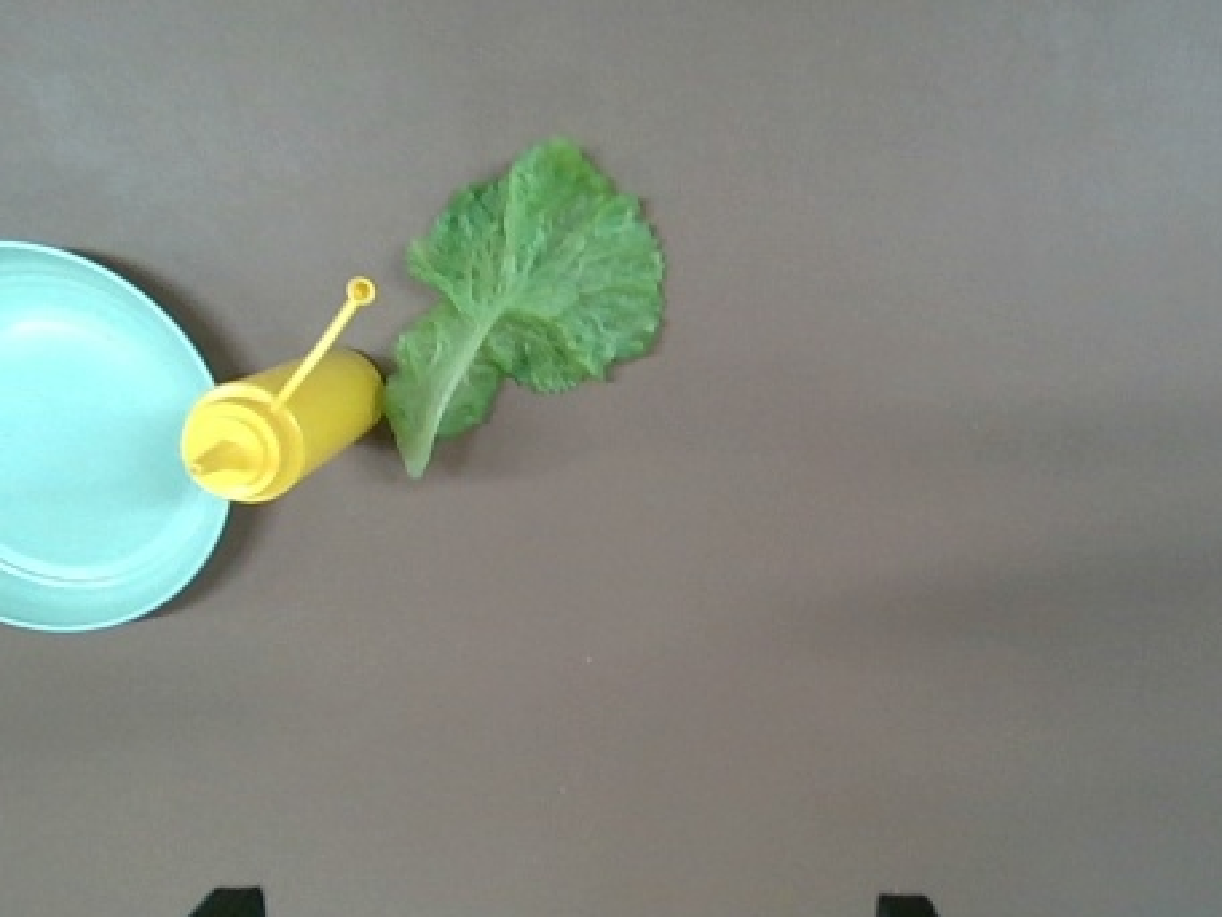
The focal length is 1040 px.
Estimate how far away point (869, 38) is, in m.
0.491
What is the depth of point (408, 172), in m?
0.507
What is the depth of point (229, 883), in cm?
61.9
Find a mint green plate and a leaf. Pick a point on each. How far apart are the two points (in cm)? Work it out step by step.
Mint green plate: pixel (12, 430), depth: about 53.4 cm
Leaf: pixel (523, 298), depth: about 50.3 cm
Gap across the image: about 27.6 cm
Depth gap = 53.4 - 50.3 = 3.1 cm
Straight-line distance = sqrt(gap across the image^2 + depth gap^2) = sqrt(27.6^2 + 3.1^2) = 27.8 cm
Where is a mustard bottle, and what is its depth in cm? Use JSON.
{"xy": [282, 424], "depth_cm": 40.4}
